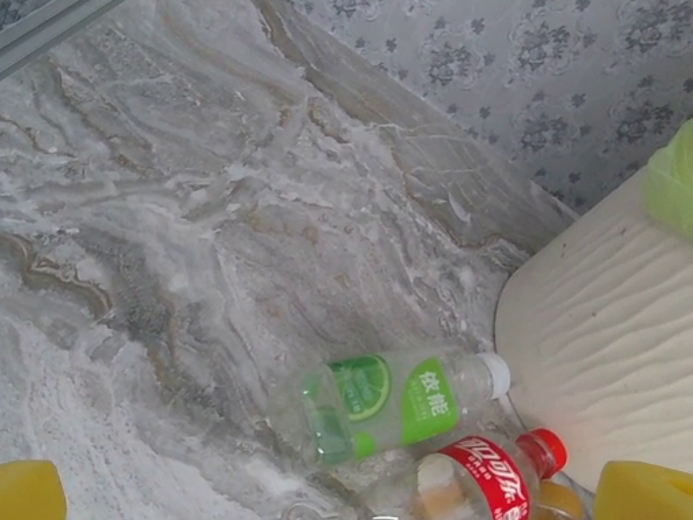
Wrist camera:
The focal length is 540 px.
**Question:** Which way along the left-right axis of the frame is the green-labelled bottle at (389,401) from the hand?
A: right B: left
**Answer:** A

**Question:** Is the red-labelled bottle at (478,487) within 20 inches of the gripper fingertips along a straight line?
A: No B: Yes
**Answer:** B

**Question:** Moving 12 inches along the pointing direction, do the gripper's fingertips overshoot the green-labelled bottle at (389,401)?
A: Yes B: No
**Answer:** A

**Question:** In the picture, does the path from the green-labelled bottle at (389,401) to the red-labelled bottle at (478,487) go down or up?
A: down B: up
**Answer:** A

